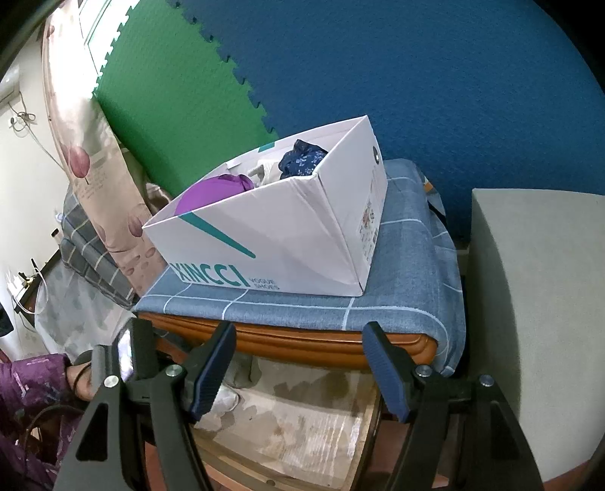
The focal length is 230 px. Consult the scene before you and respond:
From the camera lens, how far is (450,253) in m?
0.32

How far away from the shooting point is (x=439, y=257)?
1.017 feet

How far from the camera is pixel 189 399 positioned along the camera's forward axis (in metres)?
0.07

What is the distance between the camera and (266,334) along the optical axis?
0.20 meters

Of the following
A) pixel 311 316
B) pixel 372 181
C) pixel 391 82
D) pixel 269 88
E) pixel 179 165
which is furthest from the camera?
pixel 179 165

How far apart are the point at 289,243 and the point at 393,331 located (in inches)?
4.03

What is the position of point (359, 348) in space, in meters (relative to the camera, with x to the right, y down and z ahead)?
(0.046, 0.066, 0.162)

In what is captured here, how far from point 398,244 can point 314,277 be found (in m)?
0.10

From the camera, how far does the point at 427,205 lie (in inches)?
11.87

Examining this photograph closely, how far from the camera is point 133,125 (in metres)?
0.59

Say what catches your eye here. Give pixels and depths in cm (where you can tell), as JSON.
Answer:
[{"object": "drawer", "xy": [363, 446], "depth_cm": 20.4}, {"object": "grey block", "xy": [537, 321]}, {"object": "pale garment", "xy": [227, 400], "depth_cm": 38.9}, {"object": "blue checked cloth", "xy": [408, 295], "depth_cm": 16.9}, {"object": "white XINCCI shoe box", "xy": [287, 242], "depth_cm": 17.7}]

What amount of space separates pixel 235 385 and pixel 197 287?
9.55 inches

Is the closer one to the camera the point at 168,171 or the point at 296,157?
the point at 296,157

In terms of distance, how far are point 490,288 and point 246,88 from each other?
0.60 metres

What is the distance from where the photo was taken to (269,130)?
0.49 metres

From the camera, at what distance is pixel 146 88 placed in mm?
452

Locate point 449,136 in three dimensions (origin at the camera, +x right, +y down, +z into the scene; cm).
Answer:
(29.6, -24.3, 33.6)

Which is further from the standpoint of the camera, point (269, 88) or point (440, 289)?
point (269, 88)
